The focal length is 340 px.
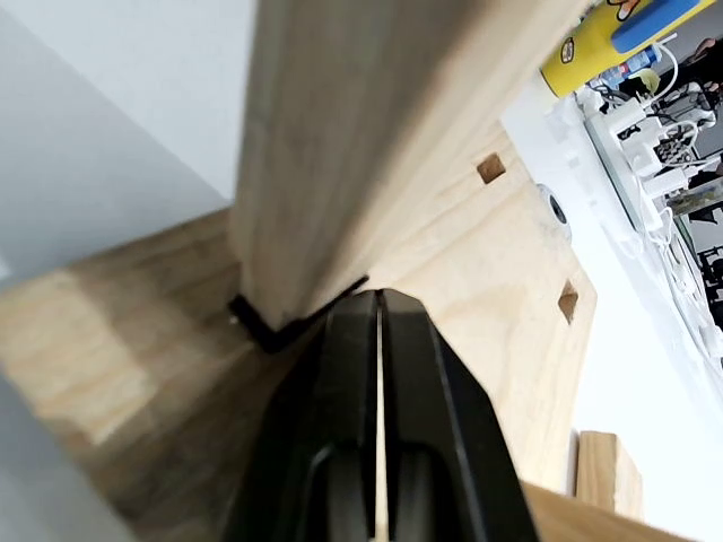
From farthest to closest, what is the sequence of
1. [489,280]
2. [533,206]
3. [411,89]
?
[533,206], [489,280], [411,89]

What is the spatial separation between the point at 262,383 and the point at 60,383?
3.8 cm

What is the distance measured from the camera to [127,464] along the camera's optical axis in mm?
65

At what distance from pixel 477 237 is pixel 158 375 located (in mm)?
131

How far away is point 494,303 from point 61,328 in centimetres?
14.0

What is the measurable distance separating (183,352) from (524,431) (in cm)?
12.4

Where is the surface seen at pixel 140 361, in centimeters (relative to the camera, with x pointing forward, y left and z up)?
(7.1, 4.7, -1.5)

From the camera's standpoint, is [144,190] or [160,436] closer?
[160,436]

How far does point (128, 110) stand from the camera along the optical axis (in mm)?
105

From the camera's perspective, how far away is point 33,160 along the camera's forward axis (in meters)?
0.085

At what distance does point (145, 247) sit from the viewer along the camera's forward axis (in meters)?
0.080

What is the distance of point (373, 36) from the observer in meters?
0.042

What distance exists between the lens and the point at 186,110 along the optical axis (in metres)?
0.117

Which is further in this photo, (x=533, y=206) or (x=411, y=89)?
(x=533, y=206)

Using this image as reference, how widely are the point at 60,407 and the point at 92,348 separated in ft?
0.037

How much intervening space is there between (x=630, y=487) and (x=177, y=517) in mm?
215

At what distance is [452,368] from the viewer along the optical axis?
2.61 inches

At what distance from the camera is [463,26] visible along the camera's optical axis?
0.126 feet

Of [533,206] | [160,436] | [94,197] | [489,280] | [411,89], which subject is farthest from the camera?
[533,206]

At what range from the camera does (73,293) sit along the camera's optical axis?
69mm

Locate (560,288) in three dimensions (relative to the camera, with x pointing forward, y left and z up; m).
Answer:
(0.191, -0.108, 0.000)

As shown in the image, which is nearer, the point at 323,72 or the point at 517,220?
the point at 323,72

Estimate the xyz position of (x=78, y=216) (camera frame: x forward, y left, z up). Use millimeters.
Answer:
(86, 73, 18)
